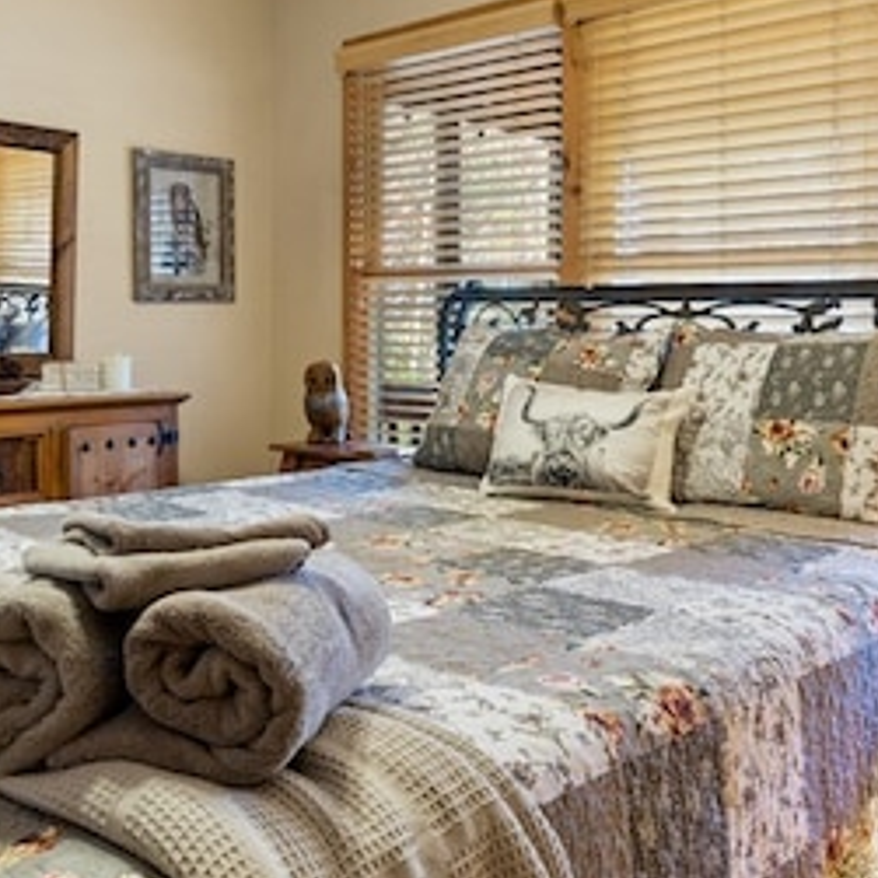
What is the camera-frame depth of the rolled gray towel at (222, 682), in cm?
100.4
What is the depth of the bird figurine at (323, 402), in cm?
372.9
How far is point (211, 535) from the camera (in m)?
1.280
